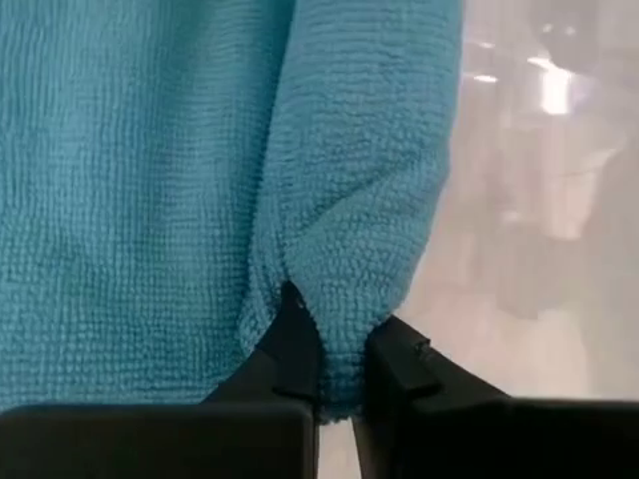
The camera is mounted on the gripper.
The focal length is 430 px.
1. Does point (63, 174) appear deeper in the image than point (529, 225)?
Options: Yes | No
No
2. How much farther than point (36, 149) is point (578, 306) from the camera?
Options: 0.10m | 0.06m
0.06m
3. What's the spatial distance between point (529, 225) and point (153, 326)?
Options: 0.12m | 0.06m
0.12m
